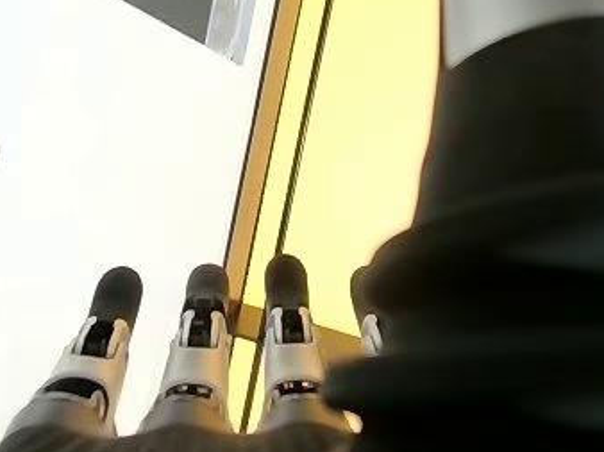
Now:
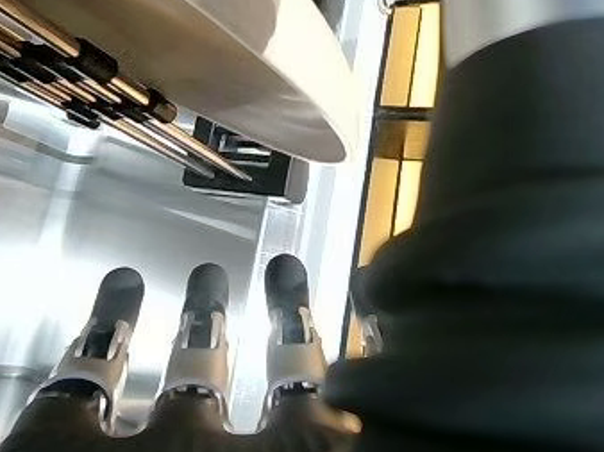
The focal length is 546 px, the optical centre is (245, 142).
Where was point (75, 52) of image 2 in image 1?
out of view
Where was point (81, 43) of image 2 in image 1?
out of view
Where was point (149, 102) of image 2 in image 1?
out of view
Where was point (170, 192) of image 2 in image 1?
out of view
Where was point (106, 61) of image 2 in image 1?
out of view
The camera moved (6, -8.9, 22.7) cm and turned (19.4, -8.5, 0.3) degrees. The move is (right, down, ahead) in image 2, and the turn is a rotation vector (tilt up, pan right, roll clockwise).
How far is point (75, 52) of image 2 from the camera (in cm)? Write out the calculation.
In image 1: out of view, so can't triangulate
Depth ≈ 20.8 cm
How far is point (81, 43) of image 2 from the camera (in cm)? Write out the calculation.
In image 1: out of view, so can't triangulate
Depth ≈ 21.1 cm
